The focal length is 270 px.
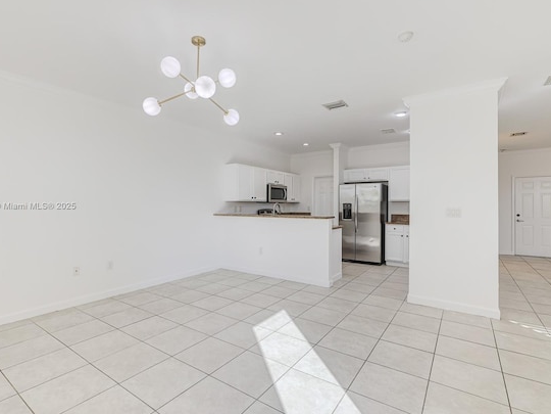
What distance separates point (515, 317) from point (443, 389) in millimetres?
1970

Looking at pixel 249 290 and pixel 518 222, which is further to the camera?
pixel 518 222

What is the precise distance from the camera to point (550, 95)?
3495mm

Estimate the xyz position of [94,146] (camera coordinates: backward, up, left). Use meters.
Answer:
(-3.52, 0.78, 2.36)

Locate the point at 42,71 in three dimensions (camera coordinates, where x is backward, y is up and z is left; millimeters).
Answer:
(-2788, 1403, 2414)

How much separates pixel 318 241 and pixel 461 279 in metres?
1.85

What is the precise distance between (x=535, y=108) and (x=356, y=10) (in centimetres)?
372

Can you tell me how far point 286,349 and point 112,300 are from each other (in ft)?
8.29

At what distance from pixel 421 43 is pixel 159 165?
3710 mm

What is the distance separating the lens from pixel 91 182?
3501 mm

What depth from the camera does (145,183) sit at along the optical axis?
4.10 m

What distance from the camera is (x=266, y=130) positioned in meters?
5.10

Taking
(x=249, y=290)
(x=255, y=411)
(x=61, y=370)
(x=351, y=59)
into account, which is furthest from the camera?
(x=249, y=290)

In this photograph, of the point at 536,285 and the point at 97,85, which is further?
the point at 536,285

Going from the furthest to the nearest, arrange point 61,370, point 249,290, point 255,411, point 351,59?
point 249,290
point 351,59
point 61,370
point 255,411

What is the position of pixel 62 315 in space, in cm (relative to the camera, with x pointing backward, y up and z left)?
(-305, -122, 240)

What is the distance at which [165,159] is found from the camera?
4.37 metres

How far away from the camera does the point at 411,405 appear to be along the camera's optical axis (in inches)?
67.4

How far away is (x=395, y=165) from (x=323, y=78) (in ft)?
12.4

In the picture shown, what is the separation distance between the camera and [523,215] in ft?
22.4

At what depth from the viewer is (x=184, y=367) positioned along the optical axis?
6.85ft

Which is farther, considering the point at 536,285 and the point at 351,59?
the point at 536,285

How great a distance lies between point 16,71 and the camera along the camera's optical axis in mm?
2782
